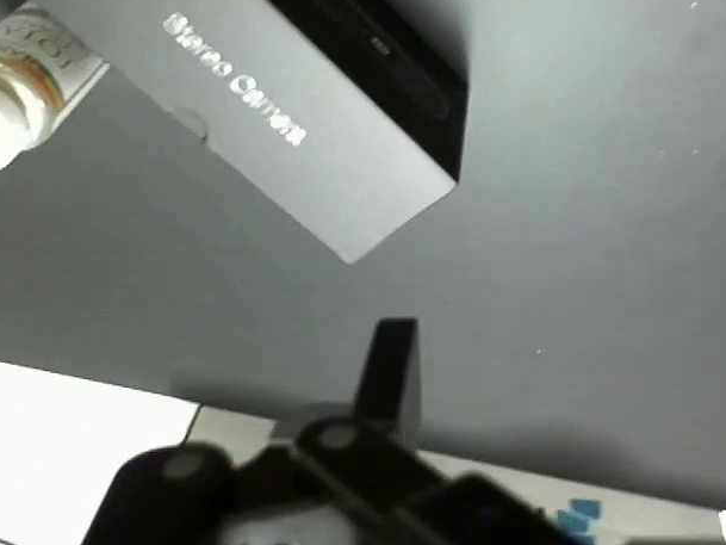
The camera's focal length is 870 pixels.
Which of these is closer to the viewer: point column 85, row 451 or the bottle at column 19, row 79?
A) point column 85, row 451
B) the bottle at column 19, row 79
B) the bottle at column 19, row 79
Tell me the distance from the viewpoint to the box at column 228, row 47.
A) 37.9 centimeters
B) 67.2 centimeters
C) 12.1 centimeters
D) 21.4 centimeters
A) 37.9 centimeters
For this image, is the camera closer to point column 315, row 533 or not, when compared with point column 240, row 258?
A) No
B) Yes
B) Yes
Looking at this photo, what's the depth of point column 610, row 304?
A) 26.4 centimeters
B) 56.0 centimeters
B) 56.0 centimeters
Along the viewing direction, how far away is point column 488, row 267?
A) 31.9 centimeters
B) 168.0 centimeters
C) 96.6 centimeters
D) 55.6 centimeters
D) 55.6 centimeters
